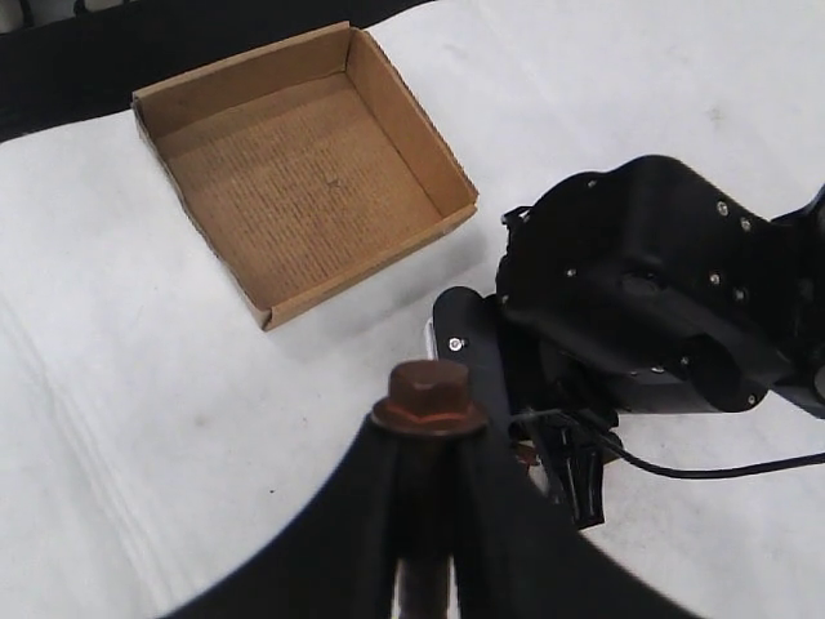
1. For this photo, is the cardboard box or the bolt closer to the camera?
the bolt
2. Grasp planning: width of the cardboard box? Round it. Spell it out.
sixteen centimetres
3. Not the pixel distance, the real one: how far is the bolt near column 428, row 391 from the cardboard box near column 304, row 167? Round it. Spell it out.
thirty-four centimetres
